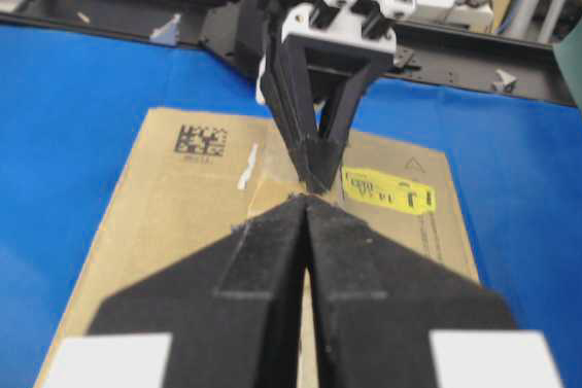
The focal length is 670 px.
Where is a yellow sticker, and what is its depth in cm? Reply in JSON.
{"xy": [371, 186], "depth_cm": 41.5}
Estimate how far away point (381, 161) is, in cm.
44.0
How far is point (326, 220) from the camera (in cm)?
12.4
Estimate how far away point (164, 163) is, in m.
0.401
